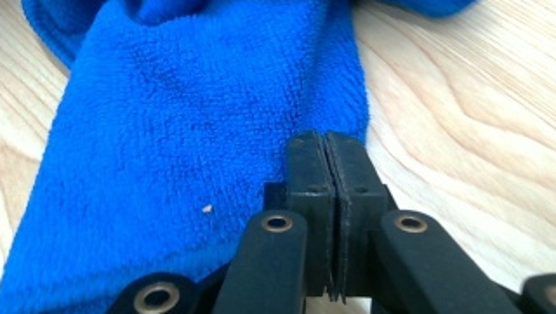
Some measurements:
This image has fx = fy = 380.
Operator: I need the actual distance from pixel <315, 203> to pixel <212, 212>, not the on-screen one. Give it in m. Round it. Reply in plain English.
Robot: It comes to 0.03 metres.
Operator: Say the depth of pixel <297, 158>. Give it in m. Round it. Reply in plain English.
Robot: Its depth is about 0.09 metres.
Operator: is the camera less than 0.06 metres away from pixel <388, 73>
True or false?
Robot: False
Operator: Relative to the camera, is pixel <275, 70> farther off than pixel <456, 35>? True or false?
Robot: False
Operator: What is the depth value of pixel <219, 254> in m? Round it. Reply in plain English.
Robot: Estimated at 0.09 metres.
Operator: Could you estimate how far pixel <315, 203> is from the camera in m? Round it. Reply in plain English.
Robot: Approximately 0.08 metres.
